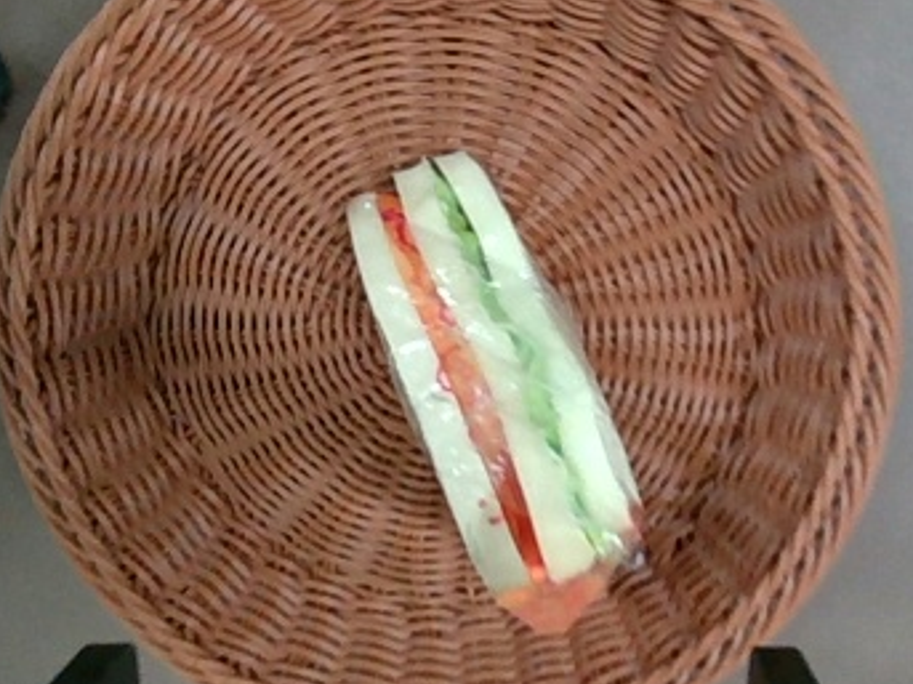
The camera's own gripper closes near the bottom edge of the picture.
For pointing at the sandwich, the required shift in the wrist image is up.
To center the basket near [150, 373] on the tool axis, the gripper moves 126 millimetres to the left and 1 millimetre up.
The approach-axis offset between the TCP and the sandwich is 134 millimetres.
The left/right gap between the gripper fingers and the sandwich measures 2 millimetres to the right.
